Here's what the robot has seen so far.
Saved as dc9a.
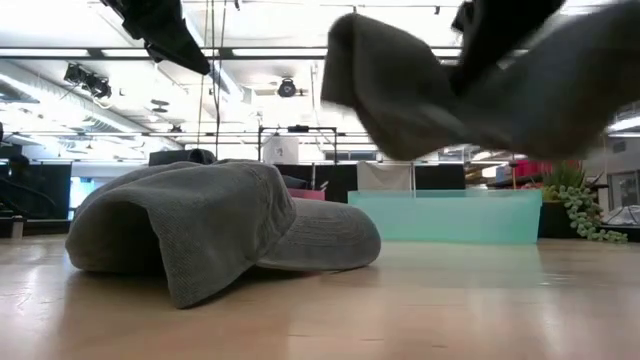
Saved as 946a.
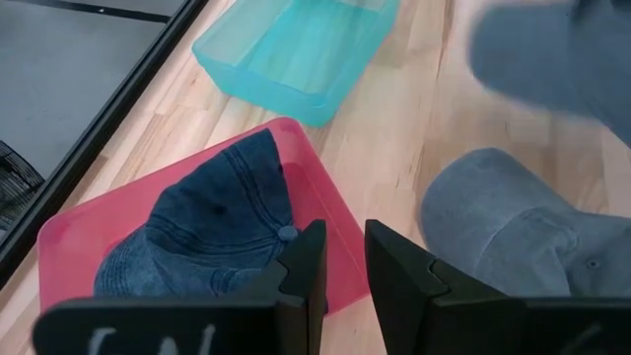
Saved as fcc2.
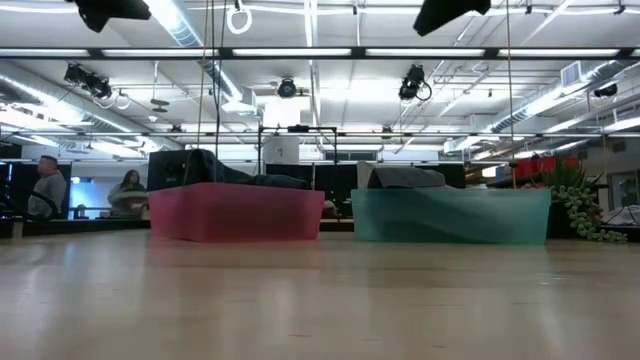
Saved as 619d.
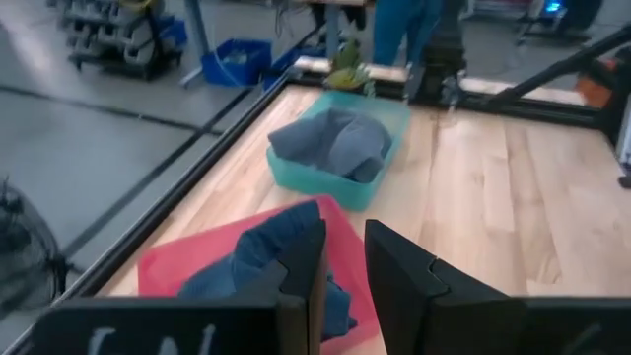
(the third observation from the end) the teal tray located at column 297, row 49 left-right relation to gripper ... left
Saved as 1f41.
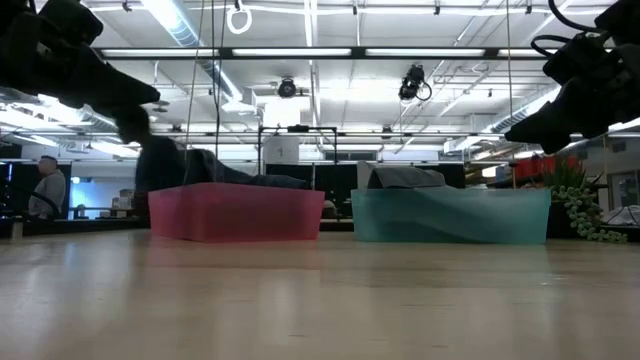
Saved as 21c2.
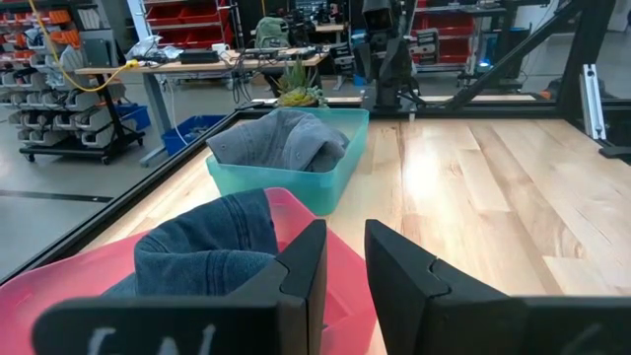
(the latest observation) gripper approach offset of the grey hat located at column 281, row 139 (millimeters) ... 358
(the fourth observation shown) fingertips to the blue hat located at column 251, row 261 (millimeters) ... 80 to the left, 139 down, 189 forward
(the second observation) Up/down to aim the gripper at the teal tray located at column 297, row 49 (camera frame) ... up
